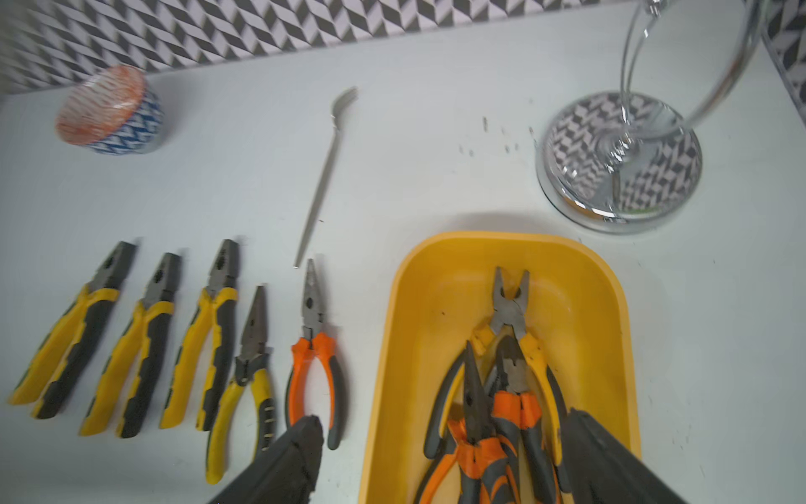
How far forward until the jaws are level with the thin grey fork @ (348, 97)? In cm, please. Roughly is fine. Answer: Around 37 cm forward.
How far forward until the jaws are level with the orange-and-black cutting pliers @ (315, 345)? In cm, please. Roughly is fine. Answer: Around 14 cm forward.
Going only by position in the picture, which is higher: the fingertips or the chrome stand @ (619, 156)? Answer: The chrome stand @ (619, 156) is higher in the picture.
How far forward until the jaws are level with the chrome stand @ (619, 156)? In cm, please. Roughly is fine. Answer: Around 23 cm forward.
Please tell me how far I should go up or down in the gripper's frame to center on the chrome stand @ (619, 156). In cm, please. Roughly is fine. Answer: The TCP, moving up or down in the gripper frame to center on the chrome stand @ (619, 156), needs to go 5 cm up.
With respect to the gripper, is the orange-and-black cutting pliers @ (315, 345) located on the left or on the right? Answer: Should be left.
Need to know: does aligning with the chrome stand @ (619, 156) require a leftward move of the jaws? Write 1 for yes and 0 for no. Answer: 0
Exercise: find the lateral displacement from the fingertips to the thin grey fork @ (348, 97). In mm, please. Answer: About 107 mm to the left, I think.
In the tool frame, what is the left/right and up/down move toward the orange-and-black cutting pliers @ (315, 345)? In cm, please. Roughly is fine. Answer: You'd move 10 cm to the left and 9 cm down.
